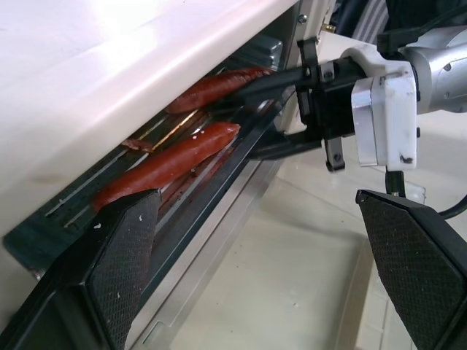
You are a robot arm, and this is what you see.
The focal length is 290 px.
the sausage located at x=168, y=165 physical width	0.7 inches
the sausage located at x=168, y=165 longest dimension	3.9 inches
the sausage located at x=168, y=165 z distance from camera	6.4 inches
